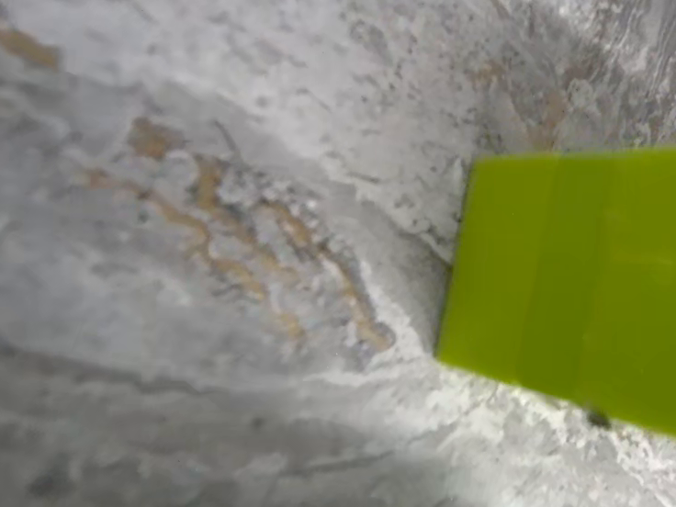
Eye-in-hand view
Kindly provide the distance between the point at (347, 93) and the point at (662, 104). Use m. No need to be exact.
Answer: 0.08 m
What is the distance between the camera and the point at (182, 501)? Use m. No need to be exact.
Answer: 0.08 m
What's the depth of the point at (662, 104) in this frame? Use m. No need to be exact.
Answer: 0.12 m
Camera distance of the point at (486, 7)? Use m. No need to be exact.
Answer: 0.10 m
please estimate depth for the point at (559, 203)
Use m. No need to be exact.
Answer: 0.08 m
What's the camera's distance to the point at (347, 93)? Use m. No need to be exact.
Answer: 0.09 m
